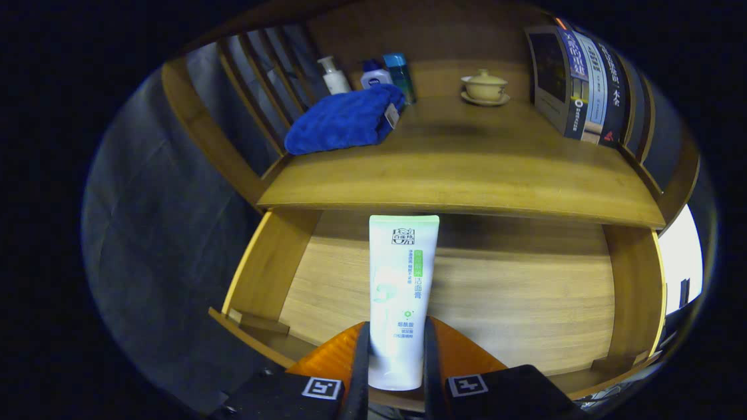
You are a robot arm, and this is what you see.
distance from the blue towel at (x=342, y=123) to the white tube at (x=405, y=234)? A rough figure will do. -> roughly 24 cm
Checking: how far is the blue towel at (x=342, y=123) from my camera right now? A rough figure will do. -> Depth: 26 cm.
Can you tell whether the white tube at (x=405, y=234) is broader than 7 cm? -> no
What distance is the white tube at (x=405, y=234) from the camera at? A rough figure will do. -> Roughly 13 cm from the viewpoint.
